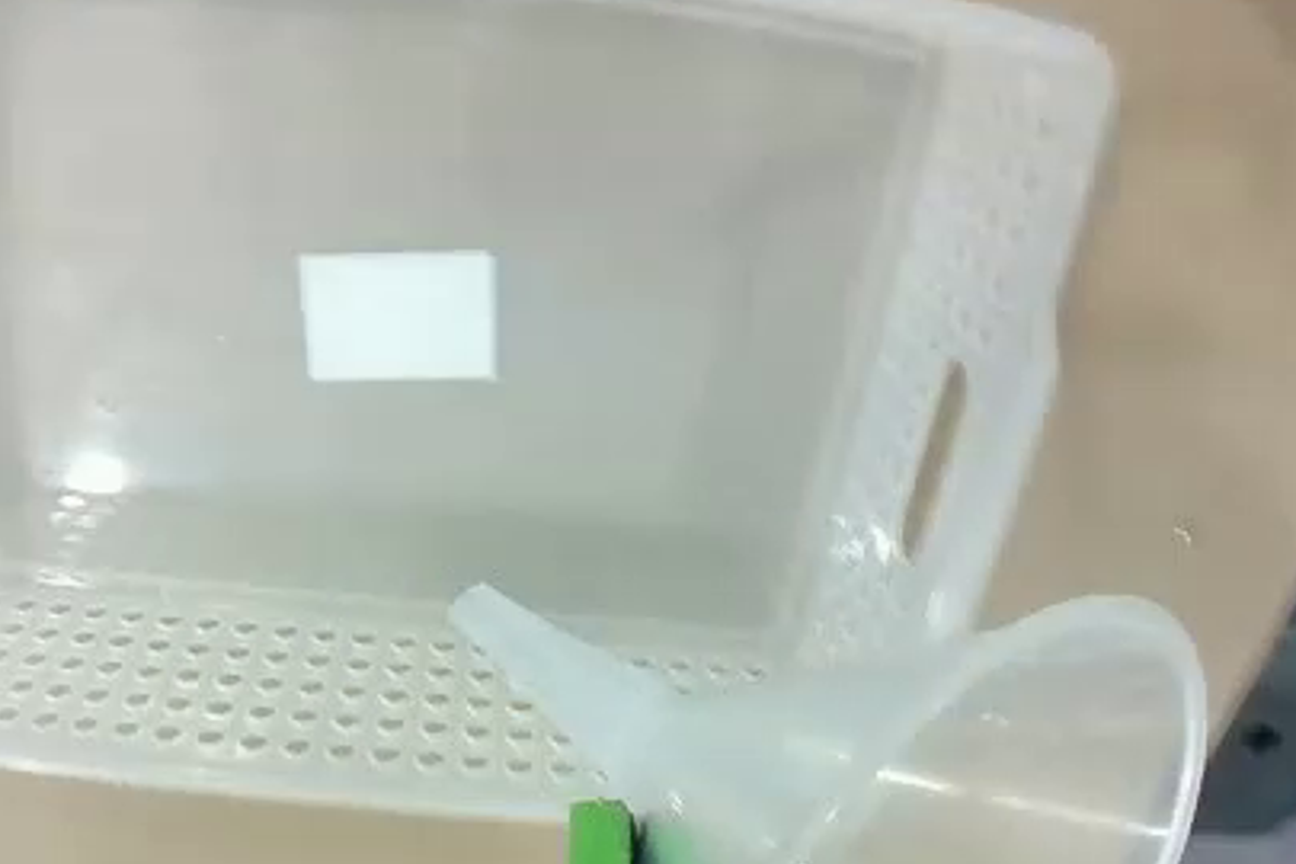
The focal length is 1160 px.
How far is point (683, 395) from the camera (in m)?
0.322
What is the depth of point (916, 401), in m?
0.285
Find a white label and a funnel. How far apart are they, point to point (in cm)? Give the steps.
White label: pixel (385, 312), depth ~ 30.3 cm
Funnel: pixel (961, 814), depth ~ 16.4 cm
Difference across the image ~ 15.5 cm
Depth difference = 30.3 - 16.4 = 13.9 cm
Distance = sqrt(difference across the image**2 + depth difference**2) = sqrt(15.5**2 + 13.9**2) = 20.8 cm
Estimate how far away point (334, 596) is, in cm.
35.1
